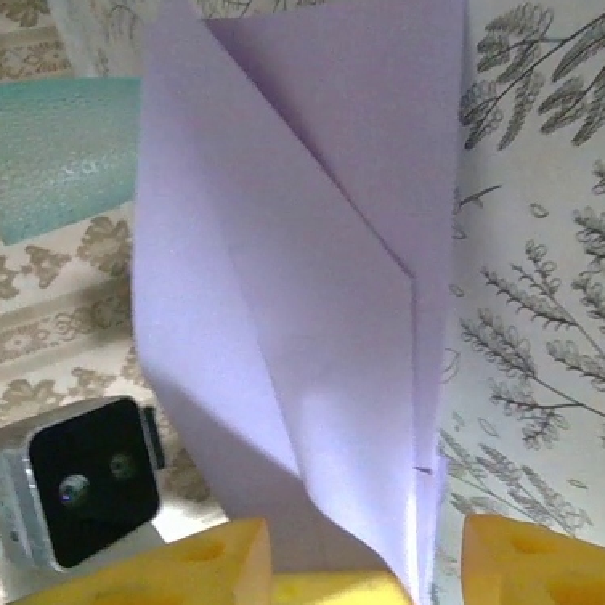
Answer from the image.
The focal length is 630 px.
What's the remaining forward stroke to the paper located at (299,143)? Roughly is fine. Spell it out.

Eight centimetres.

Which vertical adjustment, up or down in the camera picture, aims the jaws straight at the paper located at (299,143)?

Up.

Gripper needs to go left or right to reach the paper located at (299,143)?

Left.

